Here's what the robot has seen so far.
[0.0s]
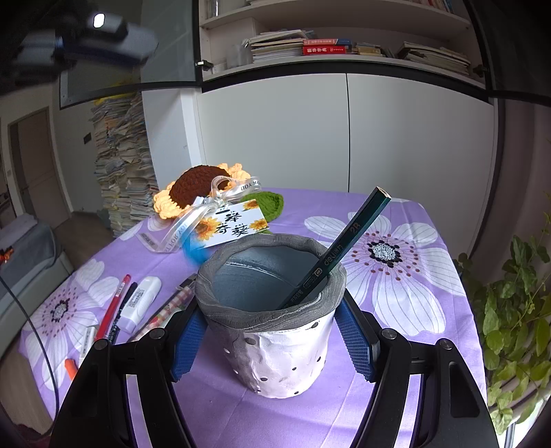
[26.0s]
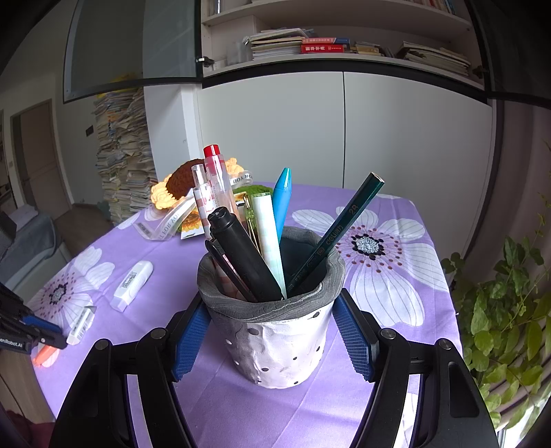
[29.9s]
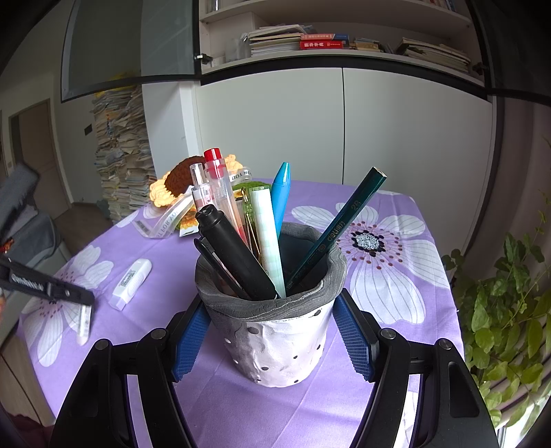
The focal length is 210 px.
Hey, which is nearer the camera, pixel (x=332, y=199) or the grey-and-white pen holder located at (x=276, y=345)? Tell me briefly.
Looks like the grey-and-white pen holder located at (x=276, y=345).
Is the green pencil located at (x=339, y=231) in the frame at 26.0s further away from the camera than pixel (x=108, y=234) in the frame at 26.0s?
Nope.
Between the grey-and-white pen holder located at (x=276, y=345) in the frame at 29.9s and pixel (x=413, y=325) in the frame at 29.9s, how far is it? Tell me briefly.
I get 14.8 centimeters.
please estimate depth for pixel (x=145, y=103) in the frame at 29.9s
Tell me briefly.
The depth is 63.5 centimeters.
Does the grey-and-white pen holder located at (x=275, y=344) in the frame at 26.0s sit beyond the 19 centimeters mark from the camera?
Nope.
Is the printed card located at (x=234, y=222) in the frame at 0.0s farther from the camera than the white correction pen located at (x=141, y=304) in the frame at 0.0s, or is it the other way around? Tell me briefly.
The printed card, it's more distant.
